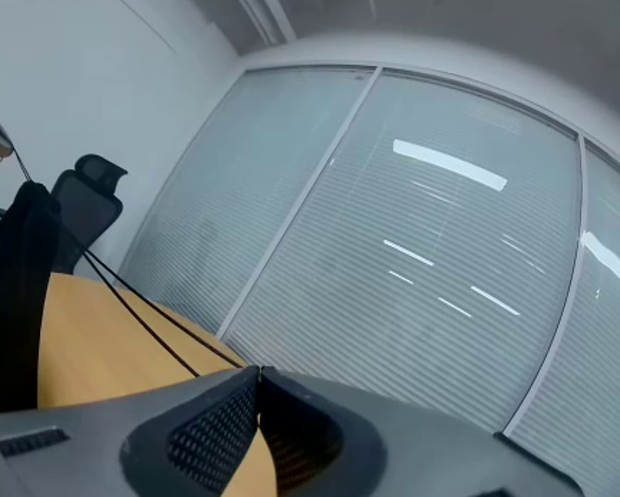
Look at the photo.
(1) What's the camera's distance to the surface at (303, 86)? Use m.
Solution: Around 1.169 m.
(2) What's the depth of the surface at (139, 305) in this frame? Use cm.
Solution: Around 62.9 cm.
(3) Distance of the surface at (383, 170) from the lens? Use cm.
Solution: Around 85.9 cm.
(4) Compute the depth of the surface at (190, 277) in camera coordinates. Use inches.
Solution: Around 38.5 in.
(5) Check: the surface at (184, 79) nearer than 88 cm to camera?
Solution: No.
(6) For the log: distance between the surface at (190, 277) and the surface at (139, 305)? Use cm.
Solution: Around 35.6 cm.
